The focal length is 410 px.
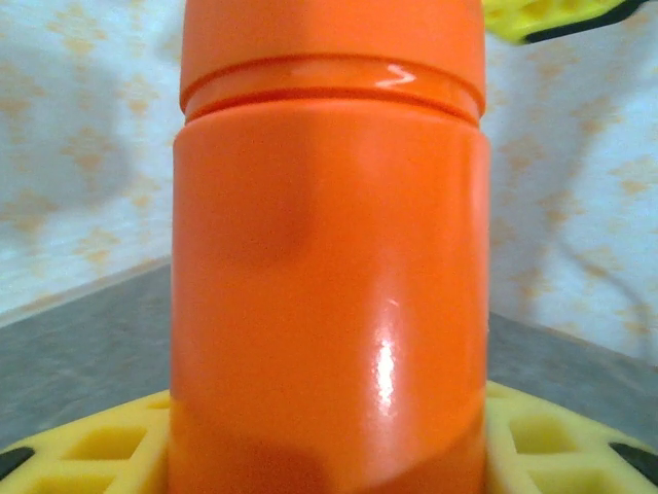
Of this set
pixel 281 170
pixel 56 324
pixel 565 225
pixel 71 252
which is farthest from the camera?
pixel 565 225

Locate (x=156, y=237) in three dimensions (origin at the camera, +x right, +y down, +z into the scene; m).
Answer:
(-0.248, -0.016, 0.599)

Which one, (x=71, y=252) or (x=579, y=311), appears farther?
(x=579, y=311)

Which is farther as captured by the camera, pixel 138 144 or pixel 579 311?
pixel 579 311

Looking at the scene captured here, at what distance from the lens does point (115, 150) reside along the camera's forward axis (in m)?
0.502

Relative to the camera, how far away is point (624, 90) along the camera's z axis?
494 mm

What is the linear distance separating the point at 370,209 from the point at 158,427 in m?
0.051

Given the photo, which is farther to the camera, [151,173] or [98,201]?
[151,173]

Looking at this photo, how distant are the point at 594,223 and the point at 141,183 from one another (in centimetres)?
62.1

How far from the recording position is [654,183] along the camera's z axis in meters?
0.504

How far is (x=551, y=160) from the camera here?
55.2cm

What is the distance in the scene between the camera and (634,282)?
1.779ft

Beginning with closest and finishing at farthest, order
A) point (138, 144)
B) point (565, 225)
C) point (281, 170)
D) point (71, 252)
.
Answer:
point (281, 170), point (71, 252), point (138, 144), point (565, 225)

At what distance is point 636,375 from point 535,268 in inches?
7.08

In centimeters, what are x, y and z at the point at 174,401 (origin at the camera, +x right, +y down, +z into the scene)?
(-2.3, 2.3, 6.1)

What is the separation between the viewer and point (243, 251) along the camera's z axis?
2.06 inches

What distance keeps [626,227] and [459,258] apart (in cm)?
60.9

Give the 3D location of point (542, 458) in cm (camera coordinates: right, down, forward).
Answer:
(3.1, 3.0, 5.7)

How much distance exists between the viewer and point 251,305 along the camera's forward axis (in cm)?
5.2

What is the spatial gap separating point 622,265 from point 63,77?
722 mm

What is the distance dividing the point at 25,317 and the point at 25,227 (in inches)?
3.82

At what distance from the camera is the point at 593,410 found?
41.9 cm

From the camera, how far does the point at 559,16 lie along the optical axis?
0.127 meters
